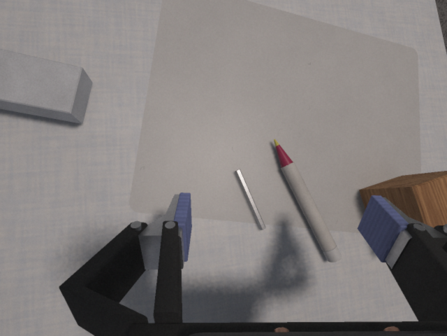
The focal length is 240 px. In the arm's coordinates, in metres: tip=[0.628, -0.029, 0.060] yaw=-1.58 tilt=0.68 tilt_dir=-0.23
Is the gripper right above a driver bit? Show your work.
Driver bit: pixel (250, 199)
Going straight down, the gripper lands at: (240, 207)
Gap right in the picture ≈ 0.007 m
Gap up in the picture ≈ 0.007 m
Picture right, in the arm's axes = (cos(yaw), sin(yaw)) = (cos(-1.58), sin(-1.58)) = (-0.009, -1.000)
Picture up, in the arm's axes = (-sin(yaw), cos(yaw)) = (1.000, -0.009)
Move = gap right × picture right + gap up × picture up = 0.007 × (-0.009, -1.000) + 0.007 × (1.000, -0.009) = (0.007, -0.007) m
Goal = tip + move = (0.628, -0.029) + (0.007, -0.007) = (0.635, -0.036) m
Length of the move = √(0.007² + (-0.007)²) = 0.010 m
Lined up (within 0.02 m)? 0.010 < 0.02, so yes
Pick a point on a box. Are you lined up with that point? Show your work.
Box: pixel (43, 87)
Going straight down, the gripper lands at: (240, 207)
Gap right in the picture ≈ -0.154 m
Gap up in the picture ≈ 0.084 m
Picture right, in the arm's axes = (cos(yaw), sin(yaw)) = (cos(-1.58), sin(-1.58)) = (-0.009, -1.000)
Picture up, in the arm's axes = (-sin(yaw), cos(yaw)) = (1.000, -0.009)
Move = gap right × picture right + gap up × picture up = -0.154 × (-0.009, -1.000) + 0.084 × (1.000, -0.009) = (0.085, 0.153) m
Goal = tip + move = (0.628, -0.029) + (0.085, 0.153) = (0.713, 0.124) m
Length of the move = √(0.085² + 0.153²) = 0.175 m
Lined up (within 0.02 m)? 0.175 ≥ 0.02, so no
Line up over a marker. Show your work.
Marker: pixel (308, 206)
Going straight down, the gripper lands at: (240, 207)
Gap right in the picture ≈ 0.060 m
Gap up in the picture ≈ 0.003 m
Picture right, in the arm's axes = (cos(yaw), sin(yaw)) = (cos(-1.58), sin(-1.58)) = (-0.009, -1.000)
Picture up, in the arm's axes = (-sin(yaw), cos(yaw)) = (1.000, -0.009)
Move = gap right × picture right + gap up × picture up = 0.060 × (-0.009, -1.000) + 0.003 × (1.000, -0.009) = (0.002, -0.060) m
Goal = tip + move = (0.628, -0.029) + (0.002, -0.060) = (0.630, -0.089) m
Length of the move = √(0.002² + (-0.060)²) = 0.060 m
Already lined up (within 0.02 m)? 0.060 ≥ 0.02, so no
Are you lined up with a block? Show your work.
Block: pixel (415, 196)
Going straight down, the gripper lands at: (240, 207)
Gap right in the picture ≈ 0.127 m
Gap up in the picture ≈ 0.012 m
Picture right, in the arm's axes = (cos(yaw), sin(yaw)) = (cos(-1.58), sin(-1.58)) = (-0.009, -1.000)
Picture up, in the arm's axes = (-sin(yaw), cos(yaw)) = (1.000, -0.009)
Move = gap right × picture right + gap up × picture up = 0.127 × (-0.009, -1.000) + 0.012 × (1.000, -0.009) = (0.011, -0.127) m
Goal = tip + move = (0.628, -0.029) + (0.011, -0.127) = (0.639, -0.156) m
Length of the move = √(0.011² + (-0.127)²) = 0.127 m
Lined up (within 0.02 m)? 0.127 ≥ 0.02, so no
